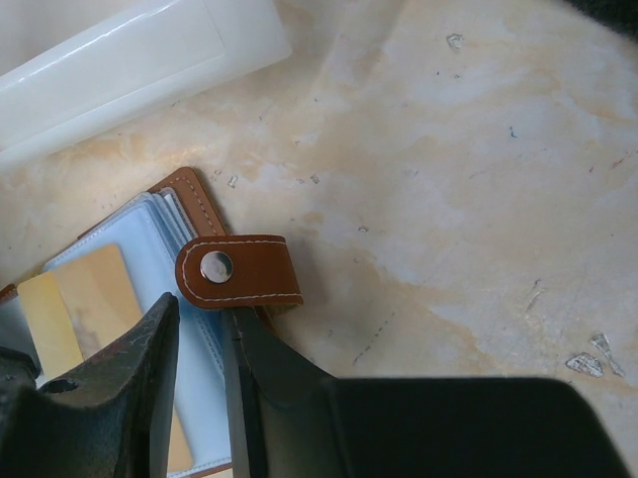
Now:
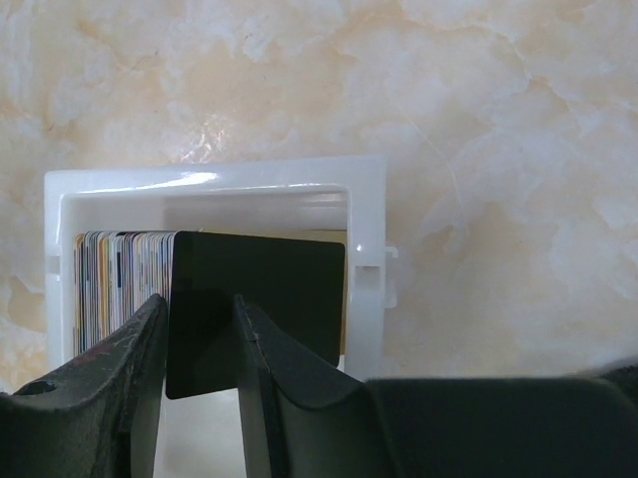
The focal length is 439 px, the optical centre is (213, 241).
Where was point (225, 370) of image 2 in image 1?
moved
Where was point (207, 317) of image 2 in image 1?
moved
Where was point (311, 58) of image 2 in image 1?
out of view
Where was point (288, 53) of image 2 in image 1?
out of view
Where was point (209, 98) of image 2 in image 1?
out of view
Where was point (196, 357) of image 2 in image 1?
moved
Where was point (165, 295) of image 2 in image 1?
moved
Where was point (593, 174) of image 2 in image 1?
out of view
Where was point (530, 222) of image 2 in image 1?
out of view
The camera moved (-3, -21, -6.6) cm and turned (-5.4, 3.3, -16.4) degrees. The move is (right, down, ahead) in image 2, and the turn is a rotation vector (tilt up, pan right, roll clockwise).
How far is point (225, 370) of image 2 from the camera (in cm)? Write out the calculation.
In image 1: it moved, so can't triangulate
Estimated depth ~ 14.6 cm
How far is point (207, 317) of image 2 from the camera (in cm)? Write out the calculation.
In image 1: it moved, so can't triangulate
Estimated depth ~ 14.1 cm
